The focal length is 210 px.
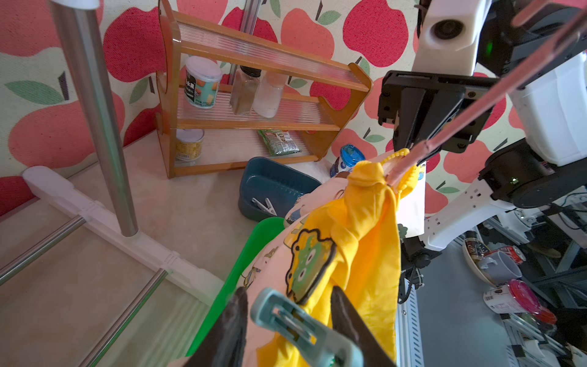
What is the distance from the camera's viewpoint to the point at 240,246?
461mm

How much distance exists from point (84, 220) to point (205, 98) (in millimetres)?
289

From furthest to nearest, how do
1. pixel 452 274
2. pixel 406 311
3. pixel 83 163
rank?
1. pixel 452 274
2. pixel 406 311
3. pixel 83 163

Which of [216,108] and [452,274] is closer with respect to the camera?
[216,108]

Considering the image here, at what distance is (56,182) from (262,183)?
40.0 cm

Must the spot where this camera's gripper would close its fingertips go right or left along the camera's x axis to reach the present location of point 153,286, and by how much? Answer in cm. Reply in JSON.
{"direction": "left", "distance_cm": 21.8}

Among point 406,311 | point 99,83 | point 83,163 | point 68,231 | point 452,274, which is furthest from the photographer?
point 452,274

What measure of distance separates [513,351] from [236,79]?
1.088 metres

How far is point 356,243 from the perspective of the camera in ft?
0.367

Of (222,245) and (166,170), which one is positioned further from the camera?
(166,170)

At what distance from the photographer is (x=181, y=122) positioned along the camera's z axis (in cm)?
38.4

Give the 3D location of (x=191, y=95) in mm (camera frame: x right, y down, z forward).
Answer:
(-199, -160, 416)

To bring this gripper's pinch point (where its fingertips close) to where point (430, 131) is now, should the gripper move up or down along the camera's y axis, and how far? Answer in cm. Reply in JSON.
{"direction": "up", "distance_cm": 9.0}

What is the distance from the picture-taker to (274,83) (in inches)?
18.32

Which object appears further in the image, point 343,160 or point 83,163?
point 343,160

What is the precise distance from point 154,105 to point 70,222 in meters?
0.311

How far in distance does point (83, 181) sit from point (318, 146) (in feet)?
2.026

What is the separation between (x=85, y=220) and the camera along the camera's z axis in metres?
0.342

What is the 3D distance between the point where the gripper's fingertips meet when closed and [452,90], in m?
0.210

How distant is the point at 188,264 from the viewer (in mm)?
360

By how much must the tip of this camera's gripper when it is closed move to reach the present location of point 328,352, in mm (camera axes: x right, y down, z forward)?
(13, 5, -25)

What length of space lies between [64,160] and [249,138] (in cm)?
42.0

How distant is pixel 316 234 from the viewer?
12.3 cm

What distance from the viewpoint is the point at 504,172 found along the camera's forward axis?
39.0cm

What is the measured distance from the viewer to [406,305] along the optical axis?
56.7 centimetres

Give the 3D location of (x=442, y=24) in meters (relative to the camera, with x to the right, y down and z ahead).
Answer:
(0.113, -0.107, 0.151)

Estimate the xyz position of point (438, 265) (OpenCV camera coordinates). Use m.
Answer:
(0.531, 0.287, 0.729)
